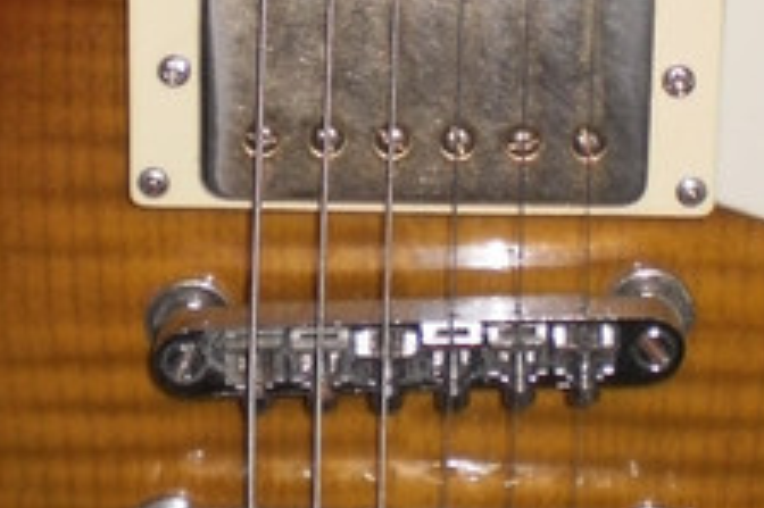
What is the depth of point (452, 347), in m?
0.47
